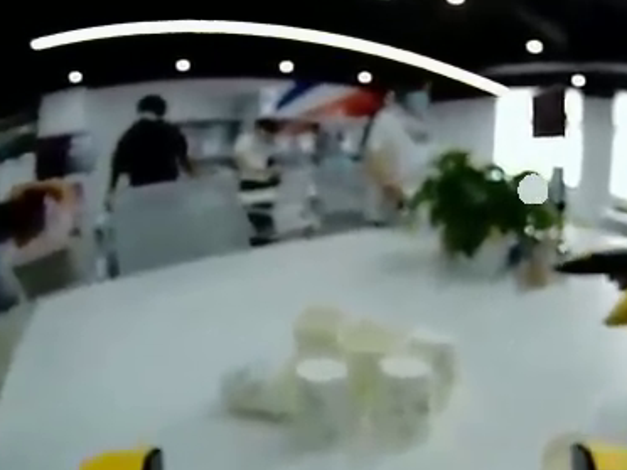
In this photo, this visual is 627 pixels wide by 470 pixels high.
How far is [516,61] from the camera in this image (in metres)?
3.981

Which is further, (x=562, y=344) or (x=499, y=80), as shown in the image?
(x=499, y=80)

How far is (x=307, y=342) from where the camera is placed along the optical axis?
0.409 meters

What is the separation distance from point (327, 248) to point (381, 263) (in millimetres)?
236

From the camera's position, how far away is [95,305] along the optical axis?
0.746 metres

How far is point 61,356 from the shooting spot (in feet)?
1.666

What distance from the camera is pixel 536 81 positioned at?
169.93 inches

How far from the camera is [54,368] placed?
0.468m

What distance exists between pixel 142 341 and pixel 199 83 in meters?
4.879

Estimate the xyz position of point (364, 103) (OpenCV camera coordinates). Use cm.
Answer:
(77.9, -217.6, 559.3)

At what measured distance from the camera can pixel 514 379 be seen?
0.394 meters

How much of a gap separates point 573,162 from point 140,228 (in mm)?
5172

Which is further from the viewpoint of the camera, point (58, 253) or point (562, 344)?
point (58, 253)

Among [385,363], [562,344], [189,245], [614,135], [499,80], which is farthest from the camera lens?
[499,80]

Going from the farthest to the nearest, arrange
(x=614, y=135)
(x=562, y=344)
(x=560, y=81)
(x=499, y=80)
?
(x=499, y=80), (x=560, y=81), (x=614, y=135), (x=562, y=344)

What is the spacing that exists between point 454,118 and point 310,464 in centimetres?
620.1

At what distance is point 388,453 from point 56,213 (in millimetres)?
1810

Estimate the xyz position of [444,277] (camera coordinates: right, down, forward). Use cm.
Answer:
(31.4, 9.7, 82.4)

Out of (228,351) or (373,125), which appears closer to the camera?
(228,351)

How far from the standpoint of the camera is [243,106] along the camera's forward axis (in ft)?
16.291

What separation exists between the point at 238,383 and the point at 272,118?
5192 mm

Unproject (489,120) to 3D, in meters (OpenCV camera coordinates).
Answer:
(2.688, -1.925, 5.026)

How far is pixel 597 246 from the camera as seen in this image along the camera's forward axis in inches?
45.79
